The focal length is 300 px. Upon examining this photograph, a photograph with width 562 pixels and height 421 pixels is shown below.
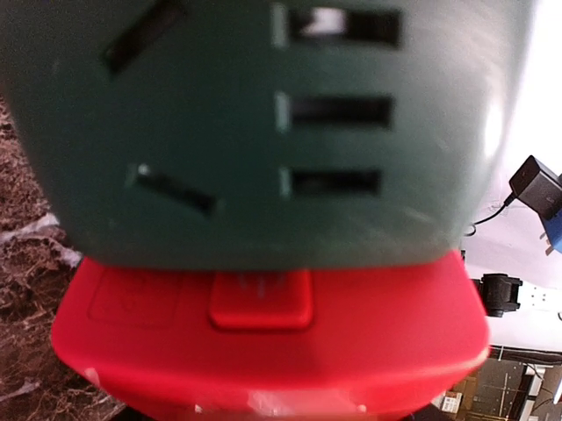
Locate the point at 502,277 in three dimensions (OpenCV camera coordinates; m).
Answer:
(0.459, 0.131, 0.472)

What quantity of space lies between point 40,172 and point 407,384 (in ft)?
0.266

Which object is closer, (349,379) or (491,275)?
(349,379)

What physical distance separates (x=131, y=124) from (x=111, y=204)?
1.7 centimetres

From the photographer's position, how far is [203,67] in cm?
3.9

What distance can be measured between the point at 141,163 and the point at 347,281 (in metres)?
0.045

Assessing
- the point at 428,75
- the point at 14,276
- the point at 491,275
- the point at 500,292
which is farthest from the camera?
the point at 491,275

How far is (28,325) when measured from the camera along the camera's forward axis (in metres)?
0.077

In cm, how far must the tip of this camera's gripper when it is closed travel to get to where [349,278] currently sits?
5.4

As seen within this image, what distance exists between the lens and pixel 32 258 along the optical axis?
80 millimetres

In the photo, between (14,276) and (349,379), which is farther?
(14,276)

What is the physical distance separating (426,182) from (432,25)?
0.026 meters

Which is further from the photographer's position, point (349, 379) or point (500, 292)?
point (500, 292)

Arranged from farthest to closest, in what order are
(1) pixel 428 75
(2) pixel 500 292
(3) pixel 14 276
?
1. (2) pixel 500 292
2. (3) pixel 14 276
3. (1) pixel 428 75

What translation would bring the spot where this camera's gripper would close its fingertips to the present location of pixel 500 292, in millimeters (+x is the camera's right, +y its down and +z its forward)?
(443, 104, 369)

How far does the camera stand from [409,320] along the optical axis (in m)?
0.052

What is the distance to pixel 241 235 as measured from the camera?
0.054m

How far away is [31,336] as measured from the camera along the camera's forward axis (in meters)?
0.077

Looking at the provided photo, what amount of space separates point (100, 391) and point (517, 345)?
0.971 meters

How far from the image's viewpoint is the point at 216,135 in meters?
0.044

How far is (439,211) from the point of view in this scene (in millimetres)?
50

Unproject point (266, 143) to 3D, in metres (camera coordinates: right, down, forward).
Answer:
(-0.001, -0.010, 0.045)

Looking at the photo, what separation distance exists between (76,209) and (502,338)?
969 mm

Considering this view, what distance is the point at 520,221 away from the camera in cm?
61.4

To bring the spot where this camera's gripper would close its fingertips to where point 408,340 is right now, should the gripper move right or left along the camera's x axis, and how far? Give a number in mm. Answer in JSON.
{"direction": "right", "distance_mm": 23}

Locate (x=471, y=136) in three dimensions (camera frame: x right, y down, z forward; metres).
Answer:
(0.034, -0.013, 0.042)

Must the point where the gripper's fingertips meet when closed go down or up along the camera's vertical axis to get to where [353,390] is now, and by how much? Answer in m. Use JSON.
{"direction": "up", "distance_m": 0.022}
